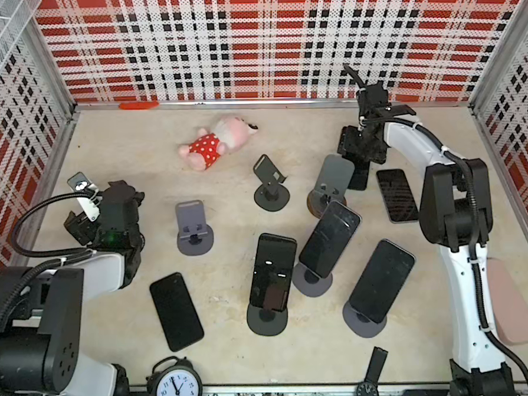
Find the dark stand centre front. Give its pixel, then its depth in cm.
(264, 321), 84.8 cm
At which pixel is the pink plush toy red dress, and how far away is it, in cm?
(205, 149), 105.0 cm
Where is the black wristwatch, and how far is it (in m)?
(367, 392), 0.768 m
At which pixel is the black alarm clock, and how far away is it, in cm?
(175, 385), 75.3 cm
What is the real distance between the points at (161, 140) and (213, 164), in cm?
17.5
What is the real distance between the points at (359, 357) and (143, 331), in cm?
42.1
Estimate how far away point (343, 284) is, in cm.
90.0
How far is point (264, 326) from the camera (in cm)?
84.6
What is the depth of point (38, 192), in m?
1.112
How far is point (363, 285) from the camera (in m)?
0.809
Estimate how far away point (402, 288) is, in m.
0.772
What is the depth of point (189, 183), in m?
1.066
